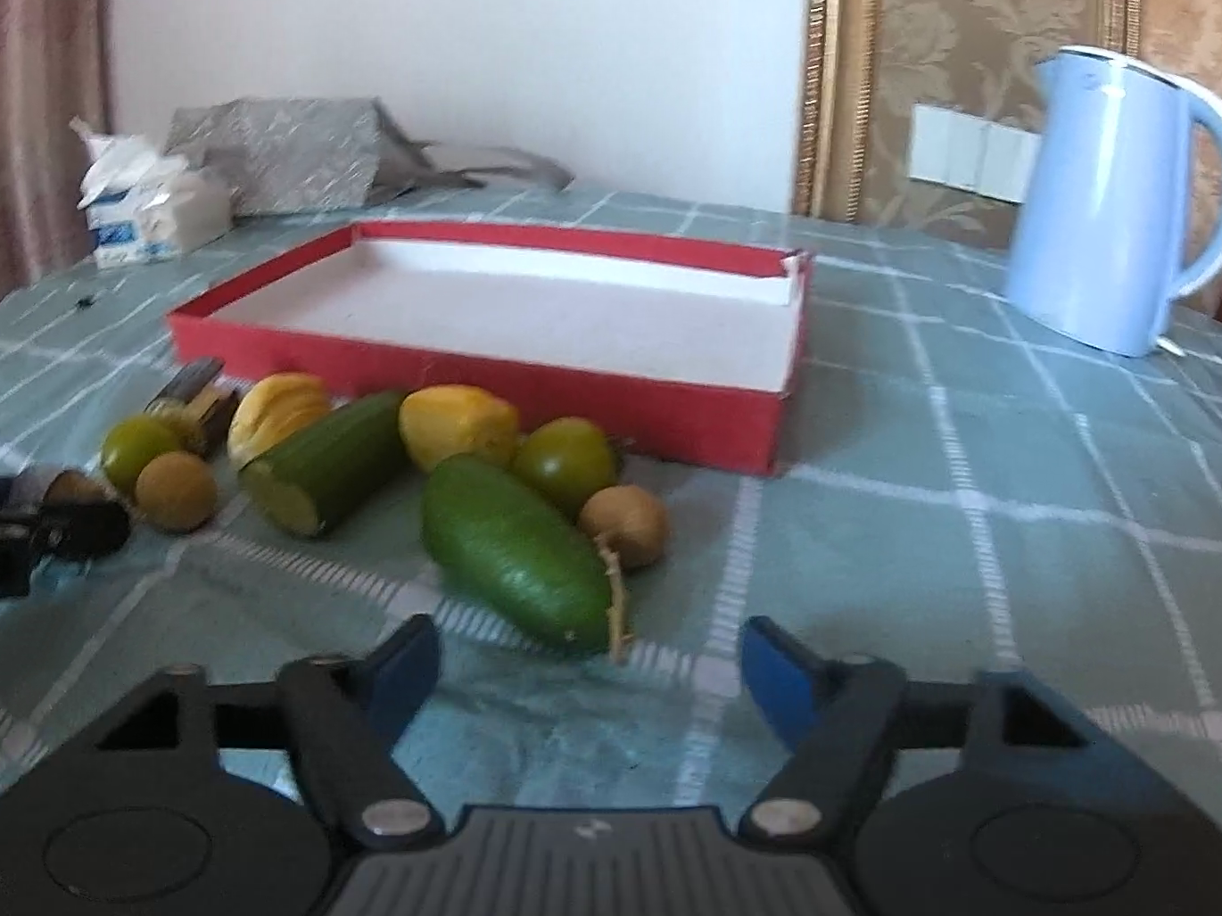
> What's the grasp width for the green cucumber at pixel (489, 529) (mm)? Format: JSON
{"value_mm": 31}
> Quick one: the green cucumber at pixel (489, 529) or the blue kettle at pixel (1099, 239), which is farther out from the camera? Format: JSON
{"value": "blue kettle"}
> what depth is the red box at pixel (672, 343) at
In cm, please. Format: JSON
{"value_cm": 33.4}
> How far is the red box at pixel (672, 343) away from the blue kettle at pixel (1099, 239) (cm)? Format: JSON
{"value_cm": 35.8}
